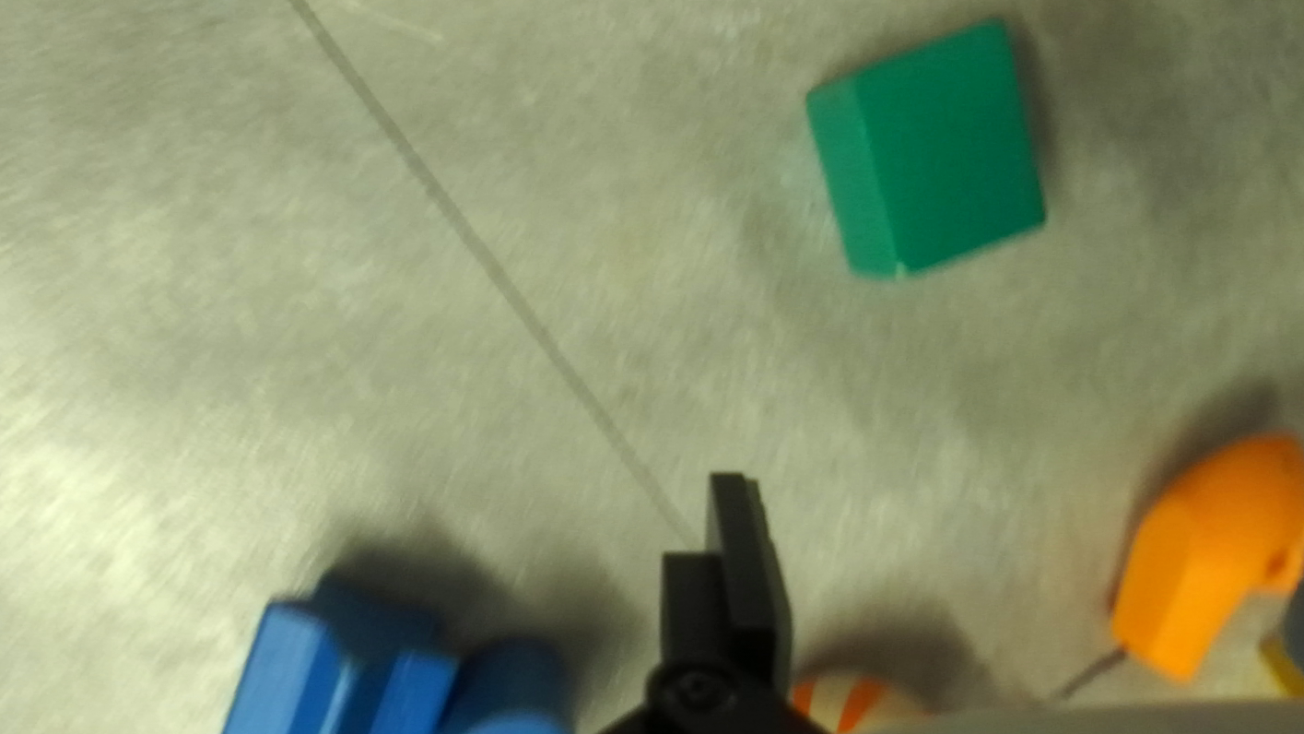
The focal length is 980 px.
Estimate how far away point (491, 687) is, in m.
0.22
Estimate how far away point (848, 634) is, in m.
0.25
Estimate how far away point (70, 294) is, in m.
0.21
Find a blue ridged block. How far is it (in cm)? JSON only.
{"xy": [326, 697], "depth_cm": 20.2}
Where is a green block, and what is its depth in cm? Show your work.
Location: (937, 153)
Endpoints: (901, 52), (958, 257)
Apparent size = √((958 − 901)² + (257 − 52)²) = 213 px
Actual size ≈ 4.0 cm
Distance from the camera = focal length × actual size / apparent size = 980 × 4.0 / 213 = 18.4 cm
